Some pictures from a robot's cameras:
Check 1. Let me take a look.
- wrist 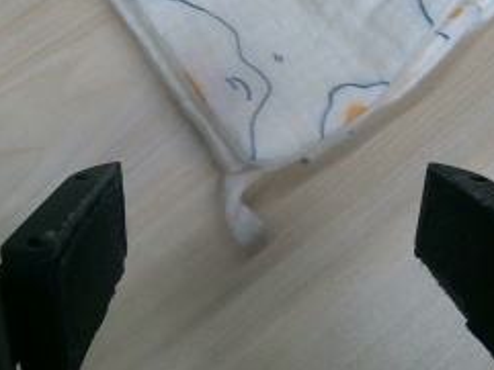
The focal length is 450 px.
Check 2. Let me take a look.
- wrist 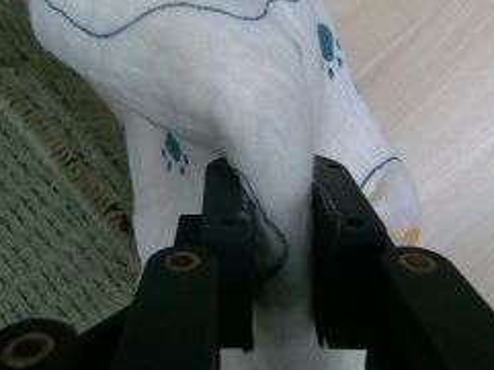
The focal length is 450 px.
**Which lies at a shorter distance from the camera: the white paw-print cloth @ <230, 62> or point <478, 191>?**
The white paw-print cloth @ <230, 62>

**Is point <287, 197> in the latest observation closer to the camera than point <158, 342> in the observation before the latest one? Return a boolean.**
True

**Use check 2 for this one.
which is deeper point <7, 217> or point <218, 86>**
Point <7, 217>

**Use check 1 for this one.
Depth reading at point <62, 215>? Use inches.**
2.9 inches

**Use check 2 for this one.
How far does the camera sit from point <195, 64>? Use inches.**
3.5 inches

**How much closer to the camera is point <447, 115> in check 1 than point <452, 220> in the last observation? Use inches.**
4.8 inches

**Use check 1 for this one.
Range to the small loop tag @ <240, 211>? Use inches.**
6.4 inches

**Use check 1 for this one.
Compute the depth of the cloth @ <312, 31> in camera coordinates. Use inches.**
6.1 inches

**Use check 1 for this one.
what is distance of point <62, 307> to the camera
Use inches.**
2.7 inches

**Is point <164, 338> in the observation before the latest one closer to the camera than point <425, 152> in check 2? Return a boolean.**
True

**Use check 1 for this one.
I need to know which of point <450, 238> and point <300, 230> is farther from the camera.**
Point <300, 230>

